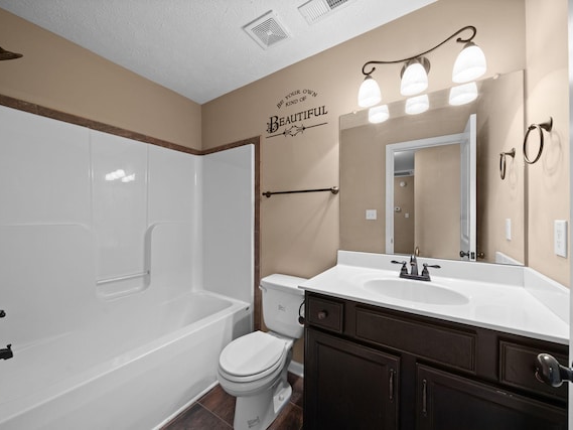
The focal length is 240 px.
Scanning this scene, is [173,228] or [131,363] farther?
[173,228]

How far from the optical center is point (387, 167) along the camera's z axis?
150cm

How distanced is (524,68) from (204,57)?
6.53 ft

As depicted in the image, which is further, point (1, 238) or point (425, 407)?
point (1, 238)

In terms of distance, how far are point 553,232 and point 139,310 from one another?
2654 millimetres

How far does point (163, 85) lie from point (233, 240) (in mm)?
1586

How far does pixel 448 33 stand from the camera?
1.30m

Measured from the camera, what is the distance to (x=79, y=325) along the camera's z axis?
5.62 feet

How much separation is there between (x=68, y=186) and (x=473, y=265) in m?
2.59

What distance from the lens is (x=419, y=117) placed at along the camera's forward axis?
1384mm

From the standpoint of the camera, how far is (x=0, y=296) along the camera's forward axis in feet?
4.68

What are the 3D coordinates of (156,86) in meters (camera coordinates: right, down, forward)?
(-1.19, -1.19, 2.20)

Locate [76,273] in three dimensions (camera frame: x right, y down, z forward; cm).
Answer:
(-149, 41, 170)

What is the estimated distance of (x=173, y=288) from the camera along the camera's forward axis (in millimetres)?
2269

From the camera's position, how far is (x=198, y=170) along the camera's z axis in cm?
251

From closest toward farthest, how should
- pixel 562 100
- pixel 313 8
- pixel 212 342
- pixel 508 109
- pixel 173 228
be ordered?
pixel 562 100, pixel 508 109, pixel 313 8, pixel 212 342, pixel 173 228

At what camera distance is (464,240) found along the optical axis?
1.28m

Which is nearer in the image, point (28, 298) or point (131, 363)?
point (131, 363)

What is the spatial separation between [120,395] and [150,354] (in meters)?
0.20

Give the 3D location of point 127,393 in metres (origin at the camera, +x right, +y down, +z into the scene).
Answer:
(-0.84, 0.94, 1.26)

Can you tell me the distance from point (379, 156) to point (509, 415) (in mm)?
1301

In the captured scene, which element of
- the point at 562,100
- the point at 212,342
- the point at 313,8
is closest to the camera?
the point at 562,100

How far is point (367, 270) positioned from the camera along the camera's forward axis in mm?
1495
